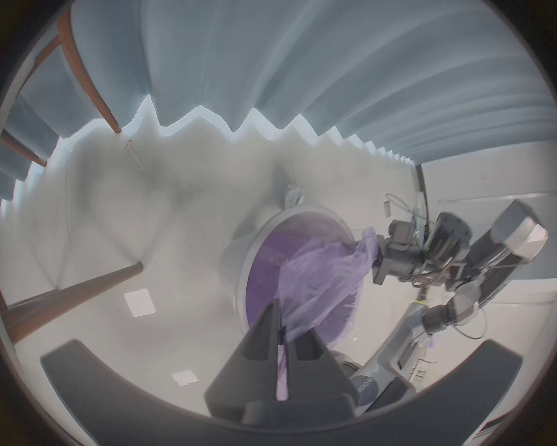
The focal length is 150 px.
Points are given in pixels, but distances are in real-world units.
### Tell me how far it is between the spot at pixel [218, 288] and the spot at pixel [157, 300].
approx. 18.8 centimetres

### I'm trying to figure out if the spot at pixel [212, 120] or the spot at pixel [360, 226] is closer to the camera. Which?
the spot at pixel [212, 120]

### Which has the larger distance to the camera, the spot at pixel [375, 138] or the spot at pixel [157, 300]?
the spot at pixel [375, 138]

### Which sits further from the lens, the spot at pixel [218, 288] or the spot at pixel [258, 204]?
the spot at pixel [258, 204]

